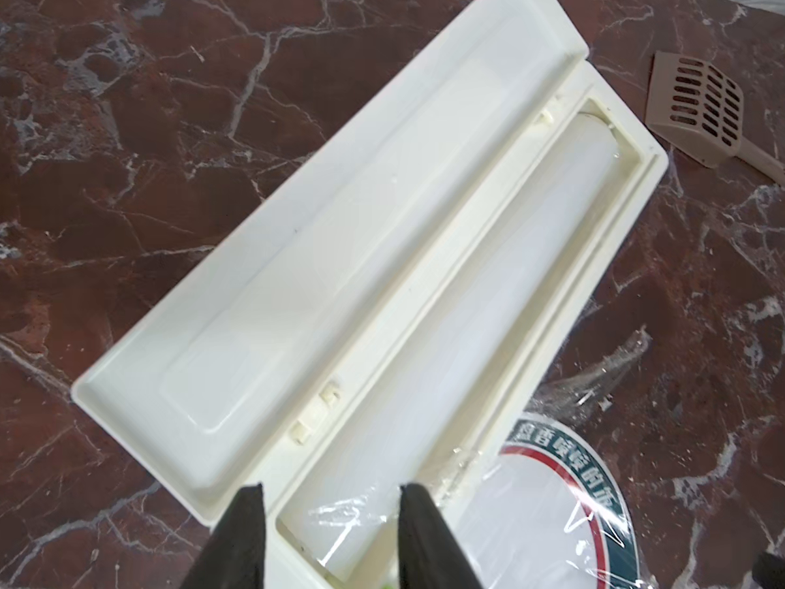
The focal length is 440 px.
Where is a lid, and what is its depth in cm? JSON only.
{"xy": [210, 375], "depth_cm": 18.1}
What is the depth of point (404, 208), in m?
0.221
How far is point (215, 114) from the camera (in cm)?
28.9
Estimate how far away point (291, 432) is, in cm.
18.5
